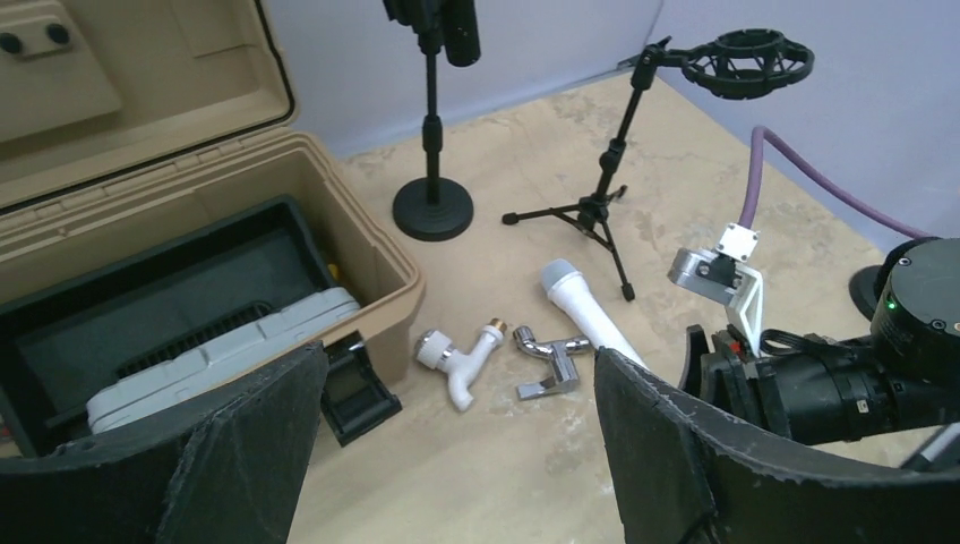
Prompt: What is the Euclidean distance from the gripper fingertips to the case at pixel [151, 147]?
Response: The case at pixel [151, 147] is 43.0 centimeters away.

Prompt: How far across, left or right, is the white pipe fitting at pixel [442, 357] from the jaws?
Response: For the white pipe fitting at pixel [442, 357]: 3.9 centimeters left.

Prompt: Moving forward 36 centimeters along where it's aimed, does the hand stay short of the white pipe fitting at pixel [442, 357]? Yes or no?
Response: no

Prompt: In 3D, how far are the fingertips from the microphone at pixel [562, 278]?
Response: Estimated at 42.4 centimeters.

